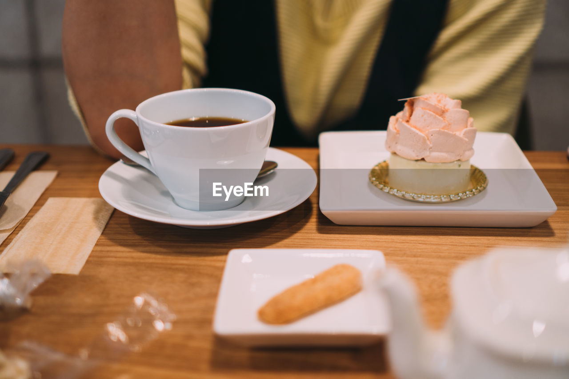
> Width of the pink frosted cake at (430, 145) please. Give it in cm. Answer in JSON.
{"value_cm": 6.2}
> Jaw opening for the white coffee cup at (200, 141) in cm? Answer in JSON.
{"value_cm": 10.5}
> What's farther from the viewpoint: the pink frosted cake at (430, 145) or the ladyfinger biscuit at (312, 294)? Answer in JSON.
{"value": "pink frosted cake"}
